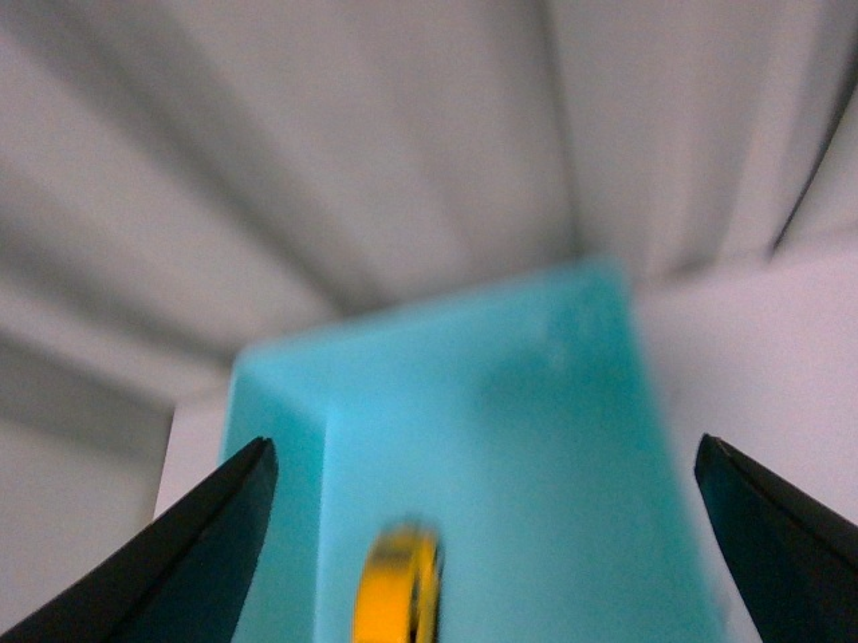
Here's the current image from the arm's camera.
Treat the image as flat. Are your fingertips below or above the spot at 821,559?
above
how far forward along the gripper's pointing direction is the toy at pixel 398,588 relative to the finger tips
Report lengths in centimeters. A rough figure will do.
10 centimeters
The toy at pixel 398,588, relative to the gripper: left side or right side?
left
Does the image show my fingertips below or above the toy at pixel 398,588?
above
